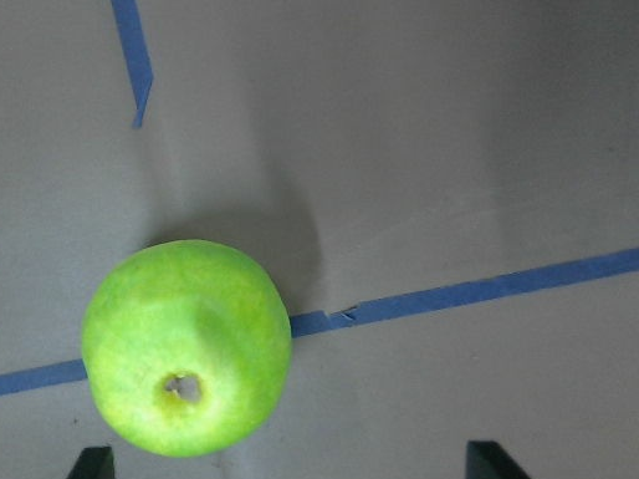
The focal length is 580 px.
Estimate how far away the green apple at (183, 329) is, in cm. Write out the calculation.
Real size ~ 7.5 cm
Endpoints: (163, 245), (212, 450)
Size in pixels = sqrt((212 - 163)**2 + (450 - 245)**2) = 211 px
Depth = focal length * real size / size in pixels = 580 * 7.5 / 211 = 20.6 cm
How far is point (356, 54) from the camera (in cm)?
23.2
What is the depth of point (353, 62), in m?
0.233
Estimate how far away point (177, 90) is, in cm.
24.0
